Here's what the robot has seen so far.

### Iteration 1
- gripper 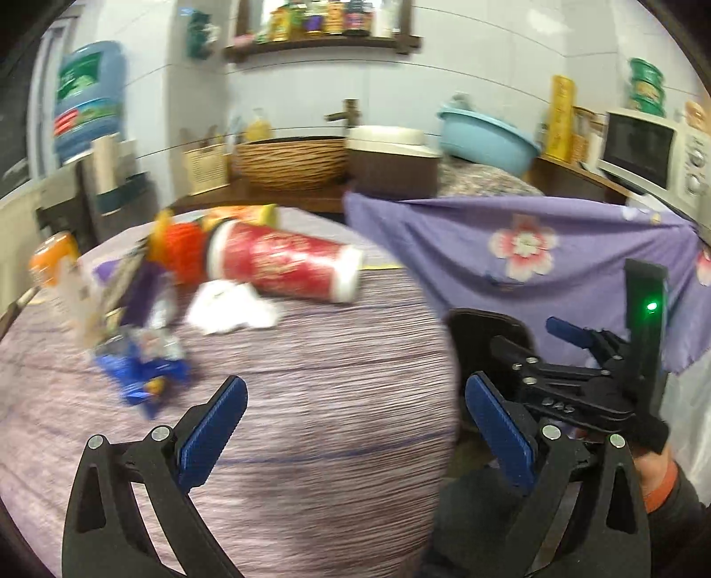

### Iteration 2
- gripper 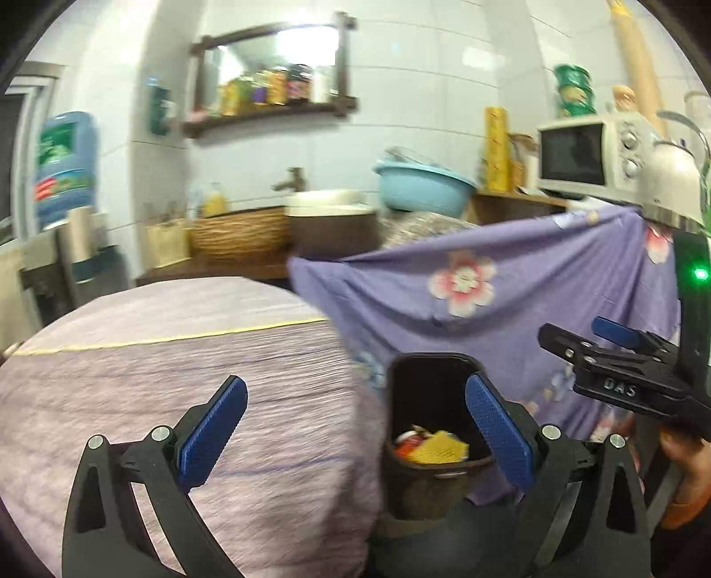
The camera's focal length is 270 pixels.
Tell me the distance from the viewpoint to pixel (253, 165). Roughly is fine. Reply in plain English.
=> The camera is separated from pixel (253, 165) by 1011 millimeters.
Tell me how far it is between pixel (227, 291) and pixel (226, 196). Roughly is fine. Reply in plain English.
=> The distance separating pixel (227, 291) and pixel (226, 196) is roughly 741 millimeters.
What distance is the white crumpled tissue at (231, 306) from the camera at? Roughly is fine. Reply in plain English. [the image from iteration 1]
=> The camera is separated from the white crumpled tissue at (231, 306) by 266 millimeters.
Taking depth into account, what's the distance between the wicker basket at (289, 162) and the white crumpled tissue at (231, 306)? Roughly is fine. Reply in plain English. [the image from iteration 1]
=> The segment joining the wicker basket at (289, 162) and the white crumpled tissue at (231, 306) has a length of 515 millimeters.
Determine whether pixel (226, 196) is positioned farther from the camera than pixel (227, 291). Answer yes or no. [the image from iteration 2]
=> Yes
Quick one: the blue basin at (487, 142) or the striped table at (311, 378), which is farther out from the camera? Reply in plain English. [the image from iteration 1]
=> Out of the striped table at (311, 378) and the blue basin at (487, 142), the one further from the camera is the blue basin.
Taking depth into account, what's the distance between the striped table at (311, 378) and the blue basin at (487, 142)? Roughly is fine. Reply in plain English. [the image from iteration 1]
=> The 3D distance between the striped table at (311, 378) and the blue basin at (487, 142) comes to 737 millimeters.
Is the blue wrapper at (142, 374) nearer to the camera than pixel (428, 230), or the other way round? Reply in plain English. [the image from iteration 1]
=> Of pixel (428, 230) and the blue wrapper at (142, 374), the camera is closer to the blue wrapper at (142, 374).
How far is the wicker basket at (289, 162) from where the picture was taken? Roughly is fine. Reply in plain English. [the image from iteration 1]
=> The wicker basket at (289, 162) lies at roughly 630 millimeters from the camera.
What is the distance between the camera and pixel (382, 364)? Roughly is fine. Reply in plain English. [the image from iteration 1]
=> Relative to the camera, pixel (382, 364) sits at a depth of 245 millimeters.
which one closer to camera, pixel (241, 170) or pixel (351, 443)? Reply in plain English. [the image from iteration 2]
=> Measured from the camera, the closer of pixel (241, 170) and pixel (351, 443) is pixel (351, 443).
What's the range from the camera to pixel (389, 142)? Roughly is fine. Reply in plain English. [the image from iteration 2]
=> Pixel (389, 142) sits 1015 millimeters from the camera.
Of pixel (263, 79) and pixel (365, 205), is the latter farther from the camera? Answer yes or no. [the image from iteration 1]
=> No
